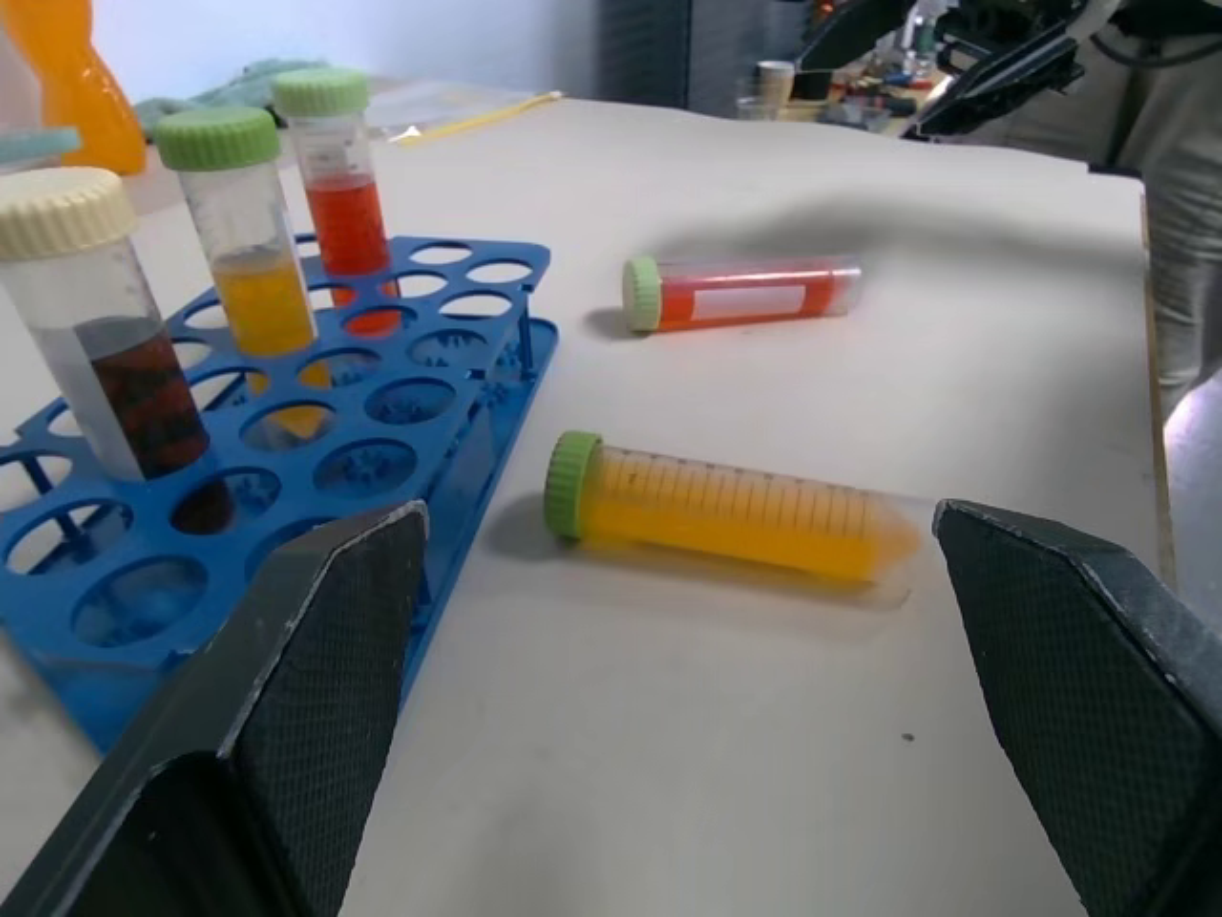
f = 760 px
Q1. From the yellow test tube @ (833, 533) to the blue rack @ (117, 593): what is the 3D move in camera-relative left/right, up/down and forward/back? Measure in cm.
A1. Left 18.9cm, down 1.3cm, back 2.5cm.

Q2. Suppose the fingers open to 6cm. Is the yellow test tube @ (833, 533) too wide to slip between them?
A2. No.

